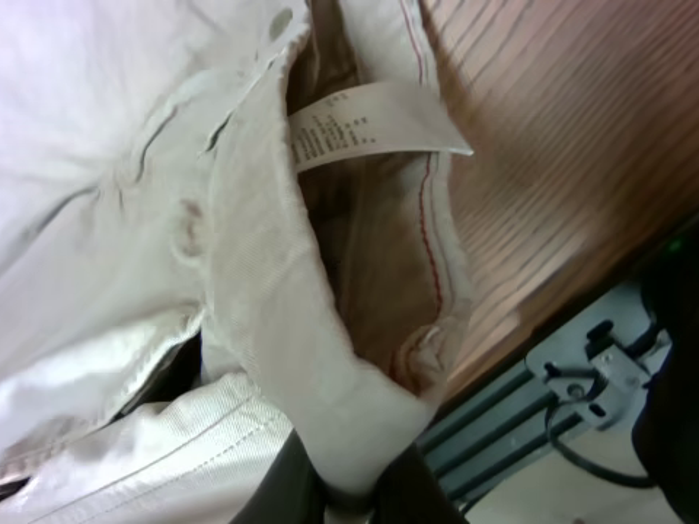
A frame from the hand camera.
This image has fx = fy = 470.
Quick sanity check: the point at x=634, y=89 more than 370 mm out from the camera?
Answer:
no
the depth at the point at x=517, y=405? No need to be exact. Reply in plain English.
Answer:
It's 302 mm away.
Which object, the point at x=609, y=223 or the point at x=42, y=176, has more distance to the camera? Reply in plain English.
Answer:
The point at x=42, y=176, it's more distant.
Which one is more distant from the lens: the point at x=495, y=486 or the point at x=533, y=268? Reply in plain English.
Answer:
The point at x=495, y=486 lies farther out.
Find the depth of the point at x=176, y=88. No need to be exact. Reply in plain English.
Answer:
Its depth is about 310 mm.
